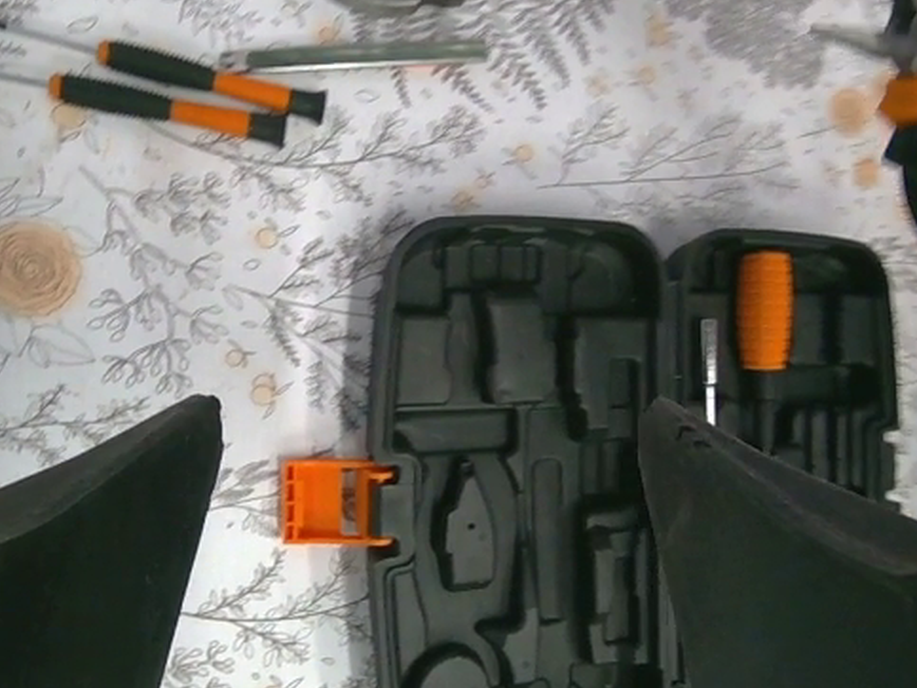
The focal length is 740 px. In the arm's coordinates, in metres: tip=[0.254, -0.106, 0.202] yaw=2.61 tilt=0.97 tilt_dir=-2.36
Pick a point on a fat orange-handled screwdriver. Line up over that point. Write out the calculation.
Fat orange-handled screwdriver: at (767, 274)
Going straight down, the gripper lands at: (287, 378)
Offset right in the picture ≈ 0.242 m
Offset up in the picture ≈ 0.053 m
Picture right, in the arm's axes = (cos(yaw), sin(yaw)) = (cos(2.61), sin(2.61)) = (-0.862, 0.507)
Picture up, in the arm's axes = (-sin(yaw), cos(yaw)) = (-0.507, -0.862)
Move = offset right · picture right + offset up · picture up = 0.242 · (-0.862, 0.507) + 0.053 · (-0.507, -0.862) = (-0.235, 0.077) m
Target = tip + move = (0.254, -0.106) + (-0.235, 0.077) = (0.019, -0.029) m
Length of the move = √((-0.235)² + 0.077²) = 0.247 m
Already lined up (within 0.02 m)? 0.247 ≥ 0.02, so no
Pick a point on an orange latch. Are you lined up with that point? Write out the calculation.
Orange latch: at (323, 489)
Going straight down, the gripper lands at: (287, 378)
Offset right in the picture ≈ 0.014 m
Offset up in the picture ≈ -0.048 m
Picture right, in the arm's axes = (cos(yaw), sin(yaw)) = (cos(2.61), sin(2.61)) = (-0.862, 0.507)
Picture up, in the arm's axes = (-sin(yaw), cos(yaw)) = (-0.507, -0.862)
Move = offset right · picture right + offset up · picture up = 0.014 · (-0.862, 0.507) + (-0.048) · (-0.507, -0.862) = (0.012, 0.048) m
Target = tip + move = (0.254, -0.106) + (0.012, 0.048) = (0.266, -0.058) m
Length of the move = √(0.012² + 0.048²) = 0.049 m
Lined up (within 0.02 m)? 0.049 ≥ 0.02, so no
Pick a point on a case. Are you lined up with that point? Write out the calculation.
Case: at (526, 341)
Going straight down, the gripper lands at: (287, 378)
Offset right in the picture ≈ 0.104 m
Offset up in the picture ≈ 0.017 m
Picture right, in the arm's axes = (cos(yaw), sin(yaw)) = (cos(2.61), sin(2.61)) = (-0.862, 0.507)
Picture up, in the arm's axes = (-sin(yaw), cos(yaw)) = (-0.507, -0.862)
Move = offset right · picture right + offset up · picture up = 0.104 · (-0.862, 0.507) + 0.017 · (-0.507, -0.862) = (-0.098, 0.038) m
Target = tip + move = (0.254, -0.106) + (-0.098, 0.038) = (0.156, -0.068) m
Length of the move = √((-0.098)² + 0.038²) = 0.105 m
Lined up (within 0.02 m)? 0.105 ≥ 0.02, so no
